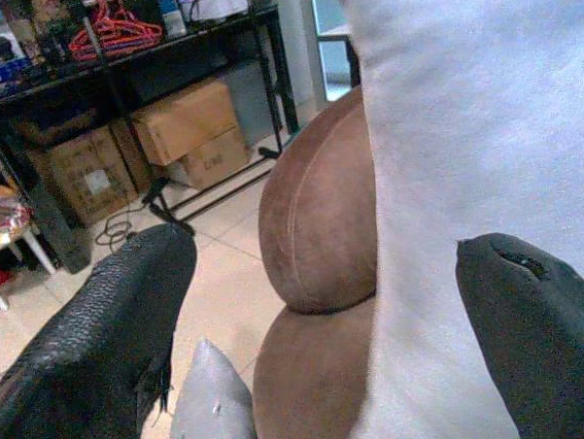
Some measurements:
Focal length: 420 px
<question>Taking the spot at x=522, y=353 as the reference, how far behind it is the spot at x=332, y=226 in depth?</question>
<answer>57.4 centimetres</answer>
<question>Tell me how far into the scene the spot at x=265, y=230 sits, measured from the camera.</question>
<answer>66.7 centimetres</answer>
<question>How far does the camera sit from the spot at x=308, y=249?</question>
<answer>64.7 centimetres</answer>
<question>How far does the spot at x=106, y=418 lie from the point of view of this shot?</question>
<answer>6.5 centimetres</answer>
